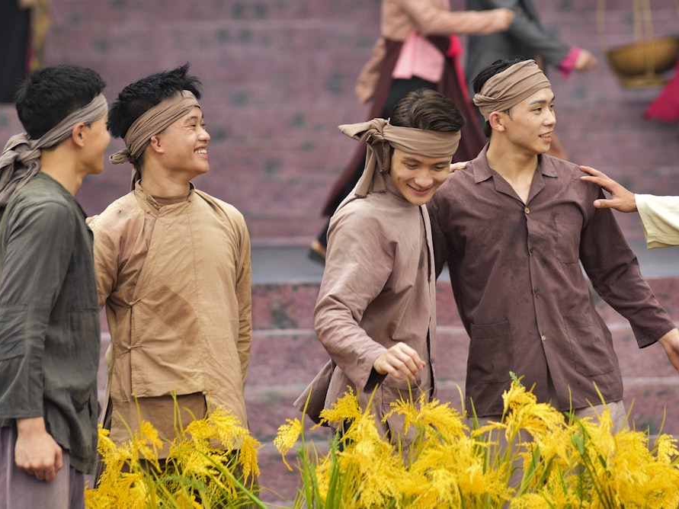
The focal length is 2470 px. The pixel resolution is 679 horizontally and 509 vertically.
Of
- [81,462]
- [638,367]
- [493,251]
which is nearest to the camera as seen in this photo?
[81,462]

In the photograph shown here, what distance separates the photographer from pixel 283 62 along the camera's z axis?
63.5ft

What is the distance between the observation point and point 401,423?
739 centimetres

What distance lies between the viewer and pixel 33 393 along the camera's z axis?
6.14 meters

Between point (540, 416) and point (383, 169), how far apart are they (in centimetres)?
134

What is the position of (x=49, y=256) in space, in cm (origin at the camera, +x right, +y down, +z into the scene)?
(-73, 0, 621)

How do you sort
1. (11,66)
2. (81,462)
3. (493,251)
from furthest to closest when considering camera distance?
(11,66) > (493,251) > (81,462)

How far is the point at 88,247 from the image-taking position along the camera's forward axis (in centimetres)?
653

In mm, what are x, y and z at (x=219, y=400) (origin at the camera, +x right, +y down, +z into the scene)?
(-365, 446, 7553)

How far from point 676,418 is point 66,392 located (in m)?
5.16

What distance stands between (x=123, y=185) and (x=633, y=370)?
596 centimetres

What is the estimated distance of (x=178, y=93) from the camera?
25.5ft

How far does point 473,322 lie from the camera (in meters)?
8.03

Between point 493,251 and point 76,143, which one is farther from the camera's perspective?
point 493,251

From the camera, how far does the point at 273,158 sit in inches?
684

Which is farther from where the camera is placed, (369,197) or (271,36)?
(271,36)

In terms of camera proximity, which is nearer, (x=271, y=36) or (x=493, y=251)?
(x=493, y=251)

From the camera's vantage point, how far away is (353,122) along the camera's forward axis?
58.7ft

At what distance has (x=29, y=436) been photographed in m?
6.16

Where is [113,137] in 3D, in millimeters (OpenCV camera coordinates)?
(-721, -374, 7903)

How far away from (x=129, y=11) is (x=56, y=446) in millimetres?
14178

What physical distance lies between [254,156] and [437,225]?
933 centimetres

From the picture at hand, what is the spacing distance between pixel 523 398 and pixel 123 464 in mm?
1197
